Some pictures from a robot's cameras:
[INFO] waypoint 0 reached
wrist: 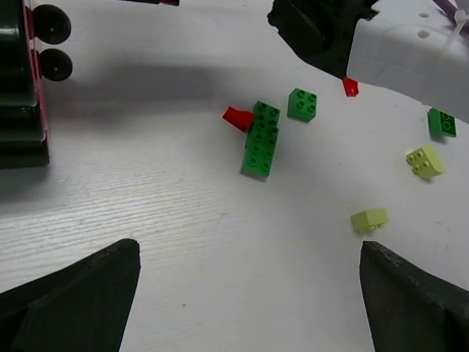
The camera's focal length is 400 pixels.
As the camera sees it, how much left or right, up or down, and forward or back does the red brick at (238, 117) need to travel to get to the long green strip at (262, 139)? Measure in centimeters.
right by 2.7 cm, then down by 2.6 cm, then back by 0.5 cm
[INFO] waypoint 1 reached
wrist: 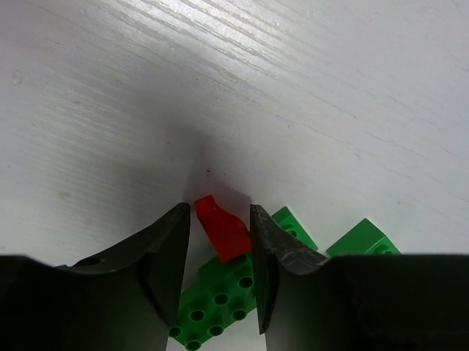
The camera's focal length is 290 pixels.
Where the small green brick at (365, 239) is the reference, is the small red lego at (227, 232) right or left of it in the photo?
left
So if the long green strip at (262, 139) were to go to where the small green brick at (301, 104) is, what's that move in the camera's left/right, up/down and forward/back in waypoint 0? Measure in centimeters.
right by 5.0 cm, then up by 5.0 cm, then forward by 3.7 cm
